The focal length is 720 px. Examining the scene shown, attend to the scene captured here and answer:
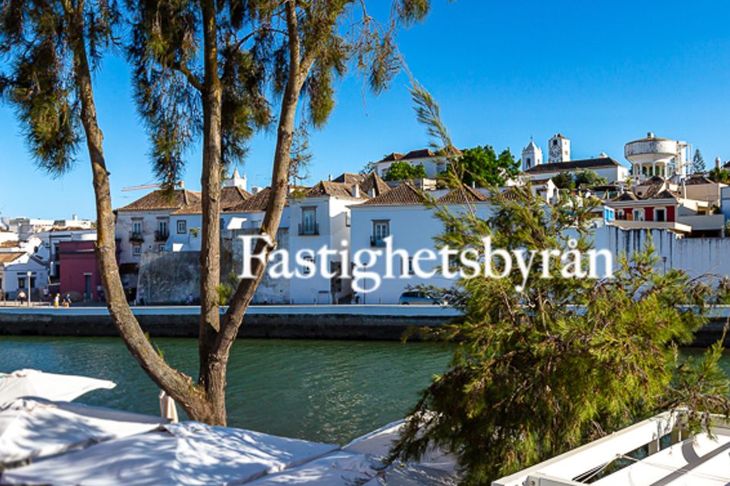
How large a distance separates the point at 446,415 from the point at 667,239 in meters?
34.4

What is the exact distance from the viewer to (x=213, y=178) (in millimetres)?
8698

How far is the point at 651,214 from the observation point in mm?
45099

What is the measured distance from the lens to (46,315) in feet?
131

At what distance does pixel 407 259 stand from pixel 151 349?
102ft

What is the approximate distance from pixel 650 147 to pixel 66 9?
71307 millimetres

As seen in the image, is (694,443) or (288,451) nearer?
(694,443)

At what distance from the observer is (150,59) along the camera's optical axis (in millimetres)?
8578

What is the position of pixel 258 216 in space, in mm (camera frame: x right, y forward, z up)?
(-5538, 39215, 1364)

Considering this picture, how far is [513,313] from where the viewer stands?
5067mm

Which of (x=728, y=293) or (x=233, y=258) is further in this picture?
(x=233, y=258)

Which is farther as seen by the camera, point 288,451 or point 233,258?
point 233,258

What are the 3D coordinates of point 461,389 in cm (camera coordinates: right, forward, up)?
(68, 500, -102)

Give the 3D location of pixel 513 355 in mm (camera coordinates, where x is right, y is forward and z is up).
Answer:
(1027, 4893, -774)

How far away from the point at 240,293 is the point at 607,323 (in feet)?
16.1

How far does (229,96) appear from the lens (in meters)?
9.11

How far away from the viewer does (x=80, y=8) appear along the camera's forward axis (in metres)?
8.32

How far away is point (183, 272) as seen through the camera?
146 ft

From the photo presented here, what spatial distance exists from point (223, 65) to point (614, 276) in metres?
5.58

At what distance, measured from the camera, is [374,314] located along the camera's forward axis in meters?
34.9

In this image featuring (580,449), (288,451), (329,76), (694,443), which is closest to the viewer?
(580,449)

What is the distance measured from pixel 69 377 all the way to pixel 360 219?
99.7ft

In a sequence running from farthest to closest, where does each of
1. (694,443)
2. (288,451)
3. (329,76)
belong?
(329,76) > (288,451) > (694,443)
